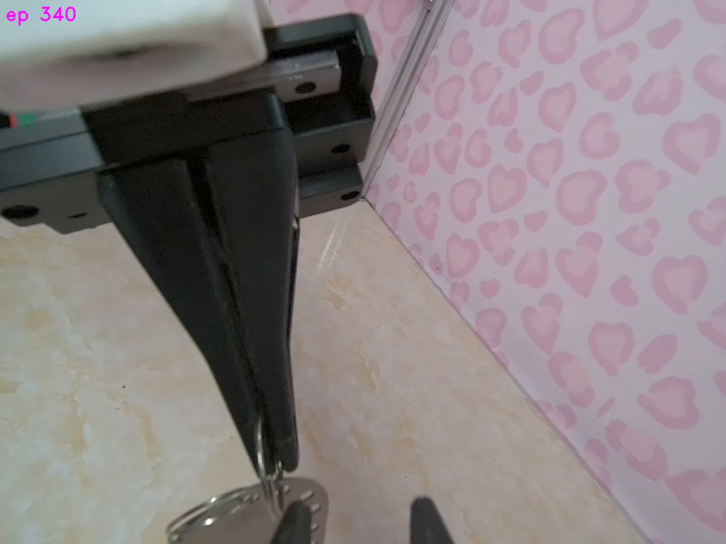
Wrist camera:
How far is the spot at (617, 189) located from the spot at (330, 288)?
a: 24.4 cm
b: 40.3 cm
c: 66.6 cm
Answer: b
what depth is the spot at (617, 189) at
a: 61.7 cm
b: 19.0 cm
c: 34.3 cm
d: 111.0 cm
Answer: a
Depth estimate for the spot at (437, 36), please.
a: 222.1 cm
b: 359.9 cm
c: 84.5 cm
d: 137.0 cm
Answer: c
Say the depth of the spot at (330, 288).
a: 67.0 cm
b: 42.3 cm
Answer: a
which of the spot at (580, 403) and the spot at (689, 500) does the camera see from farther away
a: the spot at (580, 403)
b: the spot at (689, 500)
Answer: a
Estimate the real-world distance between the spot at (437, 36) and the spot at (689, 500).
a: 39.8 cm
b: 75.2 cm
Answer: b
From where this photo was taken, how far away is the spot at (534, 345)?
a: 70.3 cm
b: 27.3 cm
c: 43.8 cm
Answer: a
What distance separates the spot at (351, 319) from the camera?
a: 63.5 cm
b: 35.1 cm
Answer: a
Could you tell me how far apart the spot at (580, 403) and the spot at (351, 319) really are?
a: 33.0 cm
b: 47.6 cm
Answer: a
